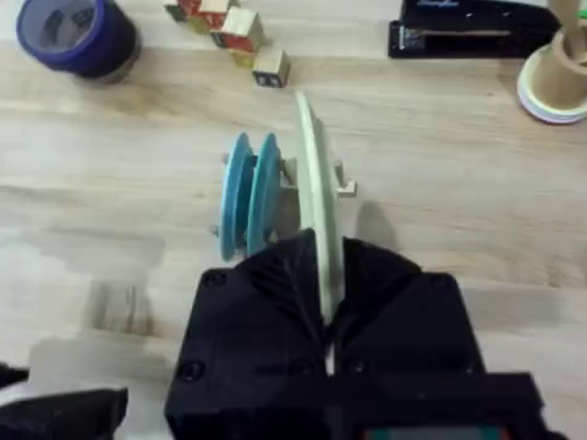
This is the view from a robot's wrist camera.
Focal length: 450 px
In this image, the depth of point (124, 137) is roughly 51.5 centimeters.
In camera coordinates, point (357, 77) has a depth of 48.5 centimeters.
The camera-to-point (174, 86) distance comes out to 52.2 centimeters.
